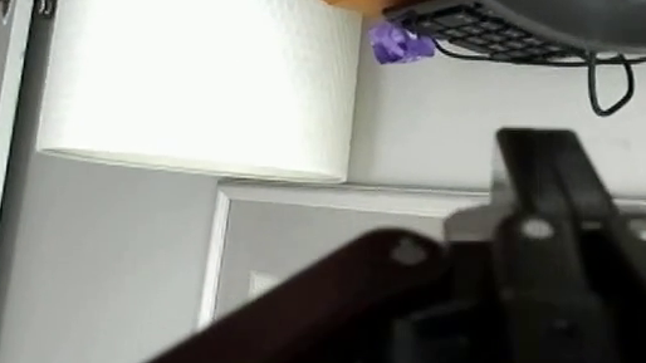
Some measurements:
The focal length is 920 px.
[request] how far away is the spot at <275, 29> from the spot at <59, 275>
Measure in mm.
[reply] 1139 millimeters
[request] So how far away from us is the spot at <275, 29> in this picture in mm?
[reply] 856 millimeters
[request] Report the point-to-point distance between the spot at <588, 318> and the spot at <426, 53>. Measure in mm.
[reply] 580 millimeters
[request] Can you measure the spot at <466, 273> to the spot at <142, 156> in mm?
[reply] 787 millimeters
